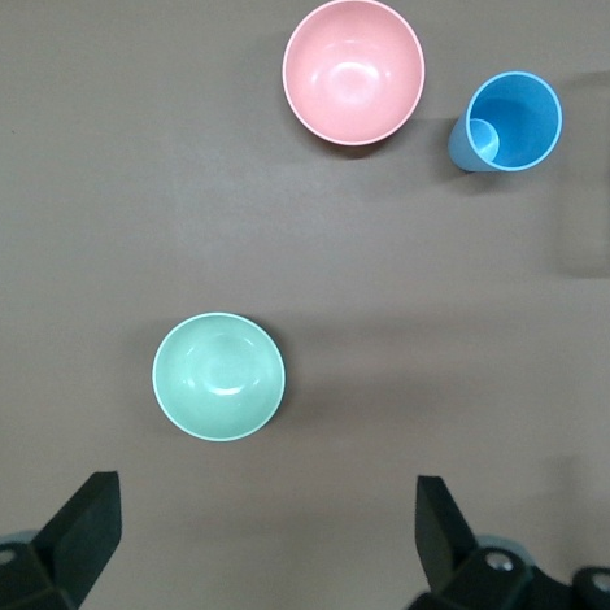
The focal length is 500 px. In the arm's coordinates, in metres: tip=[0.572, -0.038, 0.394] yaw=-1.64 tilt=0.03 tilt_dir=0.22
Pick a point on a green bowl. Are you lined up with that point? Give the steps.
Green bowl: pixel (217, 366)
Spot straight below the gripper: (295, 325)
Gap right in the image ≈ -0.086 m
Gap up in the image ≈ -0.045 m
Image right, in the arm's axes = (cos(yaw), sin(yaw)) = (cos(-1.64), sin(-1.64)) = (-0.069, -0.998)
Image up, in the arm's axes = (-sin(yaw), cos(yaw)) = (0.998, -0.069)
Move = gap right × image right + gap up × image up = -0.086 × (-0.069, -0.998) + (-0.045) × (0.998, -0.069) = (-0.039, 0.089) m
Target = tip + move = (0.572, -0.038) + (-0.039, 0.089) = (0.533, 0.051) m
Distance to move = √((-0.039)² + 0.089²) = 0.097 m
Lined up (within 0.02 m)? 0.097 ≥ 0.02, so no
